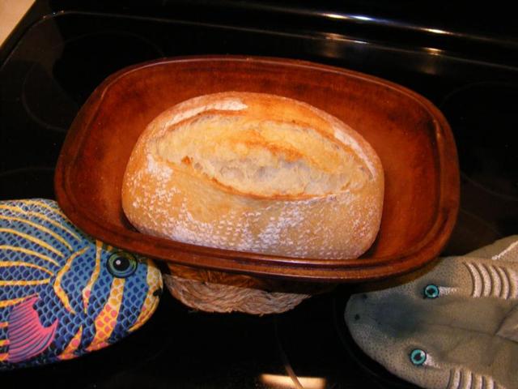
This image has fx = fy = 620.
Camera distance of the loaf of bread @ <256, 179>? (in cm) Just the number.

53

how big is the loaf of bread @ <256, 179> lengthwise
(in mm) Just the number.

221

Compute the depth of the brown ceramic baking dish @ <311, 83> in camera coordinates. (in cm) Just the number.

61

